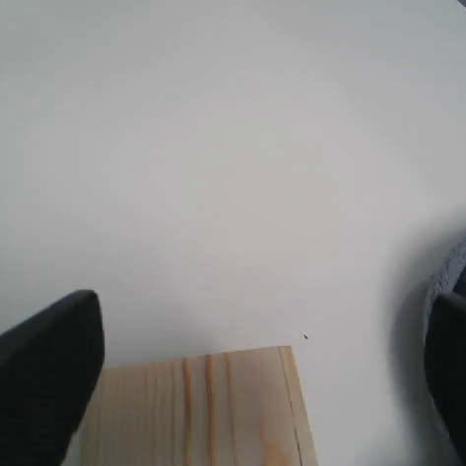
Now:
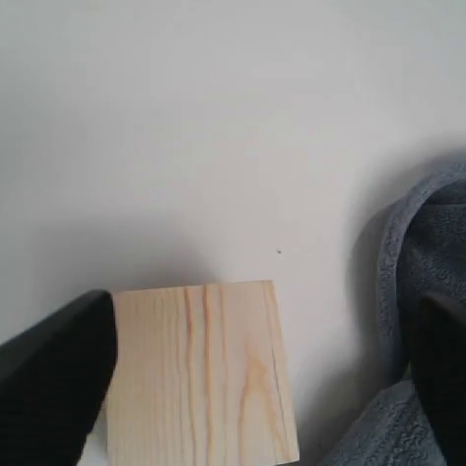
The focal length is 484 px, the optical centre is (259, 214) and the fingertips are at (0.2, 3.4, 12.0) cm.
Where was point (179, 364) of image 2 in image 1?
[174, 458]
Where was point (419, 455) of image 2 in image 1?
out of view
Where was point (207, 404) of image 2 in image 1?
out of view
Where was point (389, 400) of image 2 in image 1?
out of view
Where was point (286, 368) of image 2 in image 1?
[315, 461]
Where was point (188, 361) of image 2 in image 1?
[186, 452]
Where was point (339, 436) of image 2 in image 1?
out of view
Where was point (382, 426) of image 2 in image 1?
out of view
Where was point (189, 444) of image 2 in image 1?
out of view
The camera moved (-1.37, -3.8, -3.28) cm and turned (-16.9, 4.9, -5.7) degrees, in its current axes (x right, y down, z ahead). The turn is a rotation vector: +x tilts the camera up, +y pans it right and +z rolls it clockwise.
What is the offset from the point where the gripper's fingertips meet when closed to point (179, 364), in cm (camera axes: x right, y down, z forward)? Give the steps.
Match in image 1: (174, 458)
Lens distortion: small
Without the rotation = (174, 458) rotated by (16.9, -4.9, 5.7) degrees = (125, 291)
Parallax in y = 291 − 364 = -73 px
Pixels from centre = 291 − 214 = 77 px
Depth = (focal length × move down − pixels from centre × move ahead) ÷ parallax = (484 × (-3.8) − 77 × (-3.28)) ÷ (-73) = (-1839.2 − (-252.56)) ÷ (-73) = -1586.64 ÷ (-73) = 21.7 cm
Right of the camera = (x − centre x) × depth ÷ focal length = (179 − 259) × 21.7 ÷ 484 = -3.6 cm
Down from the camera = (y − centre y) × depth ÷ focal length = (364 − 214) × 21.7 ÷ 484 = 6.7 cm
Offset = (right, down, depth) − fingertips = (-3.6, 6.7, 21.7) − (0.2, 3.4, 12.0) = (-3.8, 3.3, 9.7) cm
Between the fingers? no
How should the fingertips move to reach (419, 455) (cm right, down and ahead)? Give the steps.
Match in image 1: out of view, so can't triangulate
Depth by eye ≈ 24.7 cm
Right of the camera ≈ 8.0 cm
Down from the camera ≈ 12.1 cm
Offset = (right, down, depth) − fingertips = (8.0, 12.1, 24.7) − (0.2, 3.4, 12.0) = (7.8, 8.7, 12.7) cm
Between the fingers? no
